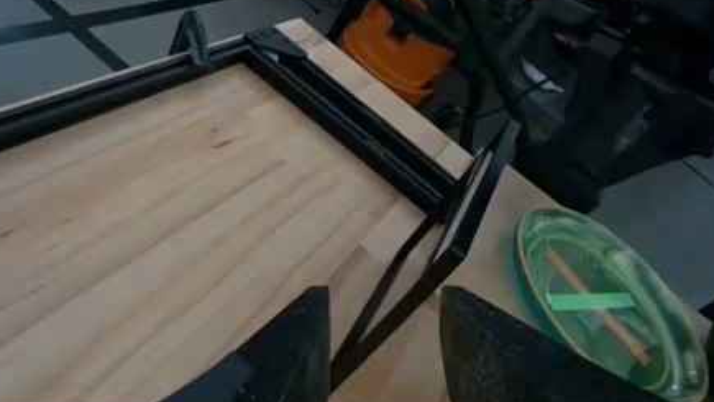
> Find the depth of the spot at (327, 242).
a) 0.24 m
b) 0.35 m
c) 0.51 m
c
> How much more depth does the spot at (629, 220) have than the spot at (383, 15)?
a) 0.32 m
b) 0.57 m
b
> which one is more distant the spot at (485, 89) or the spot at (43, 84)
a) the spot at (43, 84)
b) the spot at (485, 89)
b
